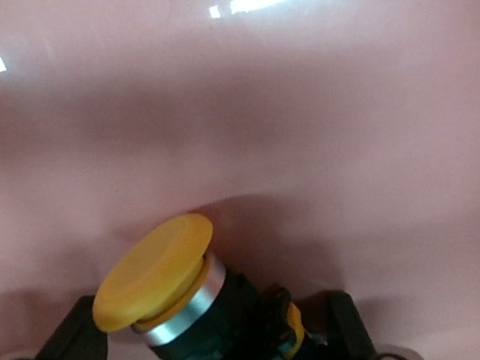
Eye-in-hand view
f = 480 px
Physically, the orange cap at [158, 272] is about 4.0 centimetres in length.
